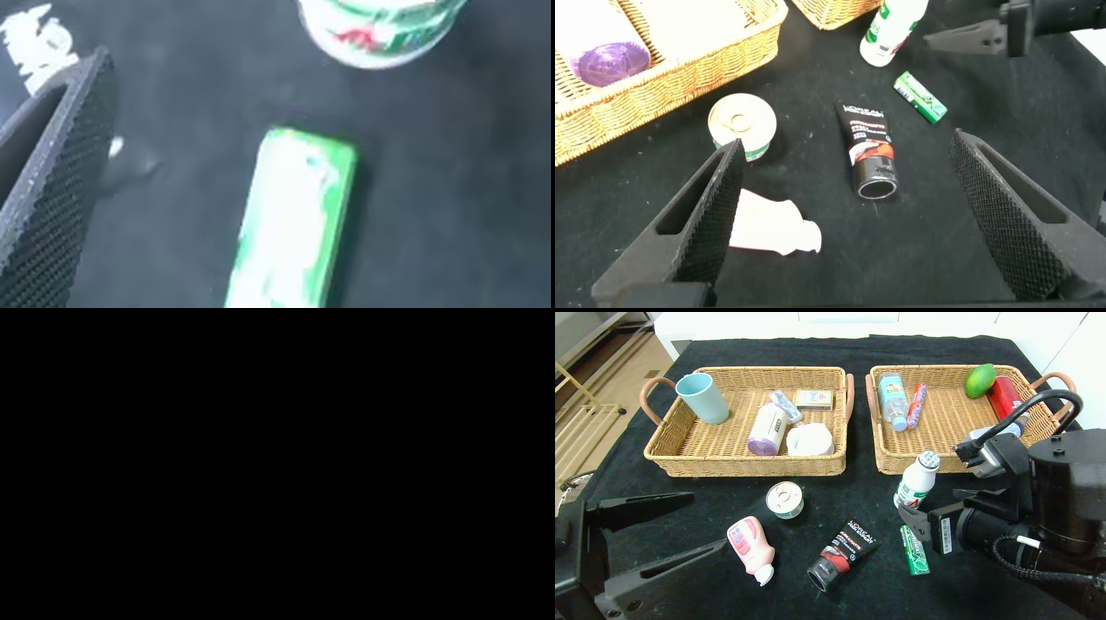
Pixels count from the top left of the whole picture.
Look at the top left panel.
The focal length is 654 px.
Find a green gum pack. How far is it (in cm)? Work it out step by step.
Pixel: (283, 266)
Opposite edges: (235, 258), (329, 280)
Span in pixels = √((329 − 235)² + (280 − 258)²) = 97 px
Actual span ≈ 3.1 cm
Depth = focal length × actual span ÷ span in pixels = 654 × 3.1 ÷ 97 = 20.9 cm
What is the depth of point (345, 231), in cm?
22.1
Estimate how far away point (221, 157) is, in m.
0.227
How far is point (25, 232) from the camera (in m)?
0.095
